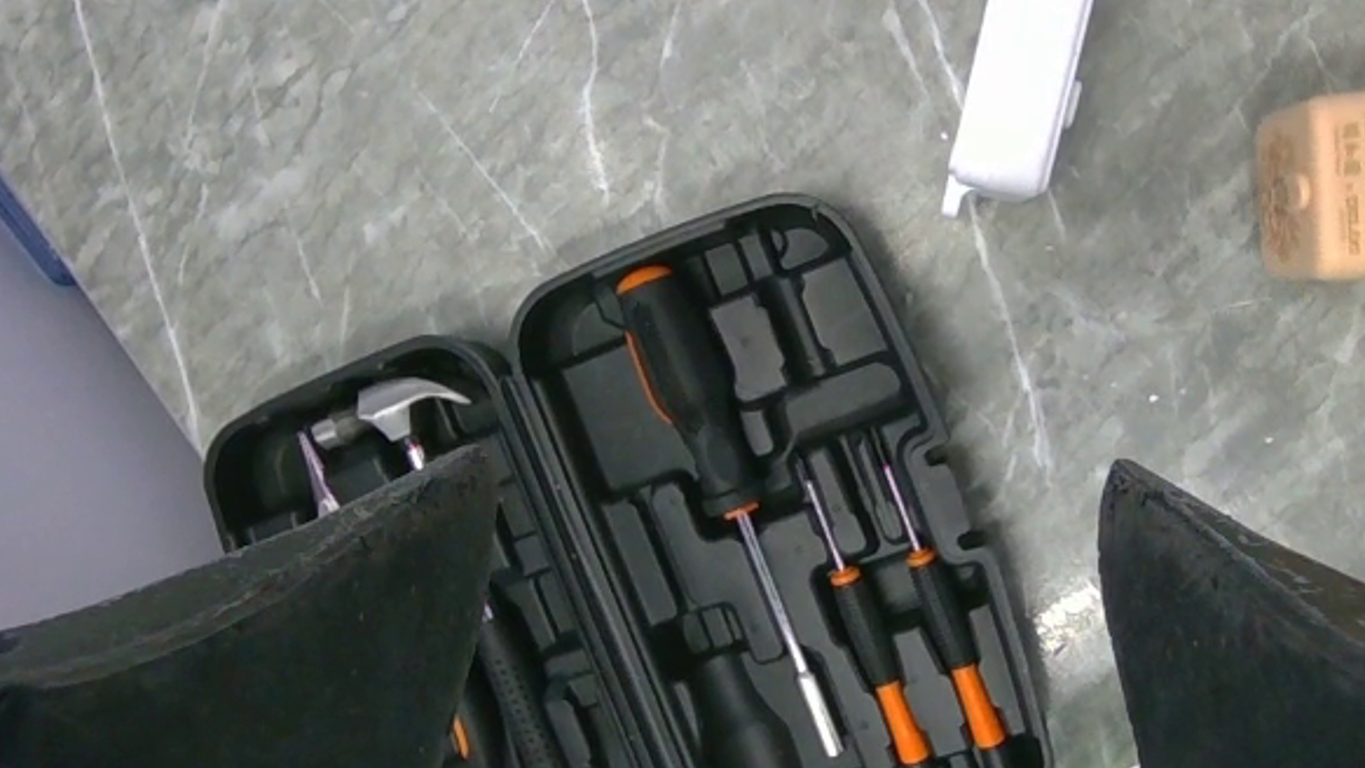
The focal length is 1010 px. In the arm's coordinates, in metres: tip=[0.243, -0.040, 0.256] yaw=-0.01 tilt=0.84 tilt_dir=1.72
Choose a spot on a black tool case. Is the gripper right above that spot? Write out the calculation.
Black tool case: at (623, 588)
Spot straight below the gripper: (933, 360)
Error right in the image ≈ -0.116 m
Error up in the image ≈ -0.091 m
Image right, in the arm's axes = (cos(yaw), sin(yaw)) = (cos(-0.01), sin(-0.01)) = (1.000, -0.010)
Image up, in the arm's axes = (-sin(yaw), cos(yaw)) = (0.010, 1.000)
Move = error right × image right + error up × image up = -0.116 × (1.000, -0.010) + (-0.091) × (0.010, 1.000) = (-0.117, -0.090) m
Target = tip + move = (0.243, -0.040) + (-0.117, -0.090) = (0.126, -0.130) m
Length of the move = √((-0.117)² + (-0.090)²) = 0.148 m
Lined up (within 0.02 m)? 0.148 ≥ 0.02, so no
